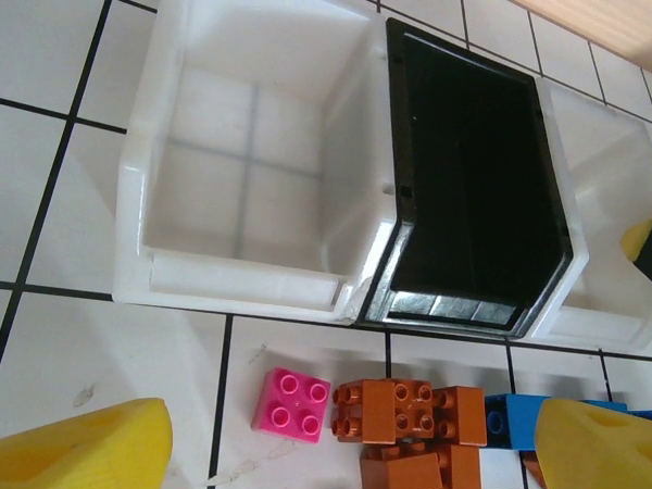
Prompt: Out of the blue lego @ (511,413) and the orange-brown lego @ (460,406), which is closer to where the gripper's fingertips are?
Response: The orange-brown lego.

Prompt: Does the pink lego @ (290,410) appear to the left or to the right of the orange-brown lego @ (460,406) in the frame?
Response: Left.

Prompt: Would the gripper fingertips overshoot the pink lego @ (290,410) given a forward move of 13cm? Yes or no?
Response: Yes.

